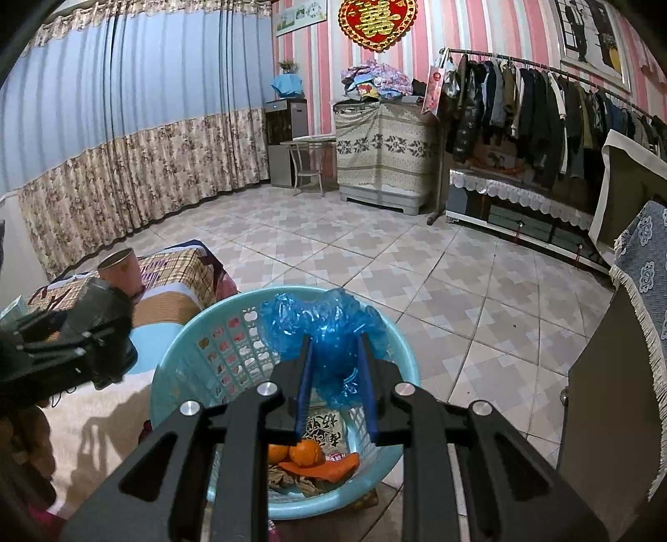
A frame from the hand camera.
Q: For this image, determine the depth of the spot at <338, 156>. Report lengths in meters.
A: Close to 2.037 m.
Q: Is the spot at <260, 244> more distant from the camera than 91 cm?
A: yep
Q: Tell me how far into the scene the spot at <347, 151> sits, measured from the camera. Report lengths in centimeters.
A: The depth is 194.8 cm.
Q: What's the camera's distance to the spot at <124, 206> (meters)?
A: 1.737 m, roughly.
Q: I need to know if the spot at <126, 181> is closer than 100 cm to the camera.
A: nope
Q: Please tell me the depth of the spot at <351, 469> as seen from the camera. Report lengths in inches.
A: That's 10.7 in.
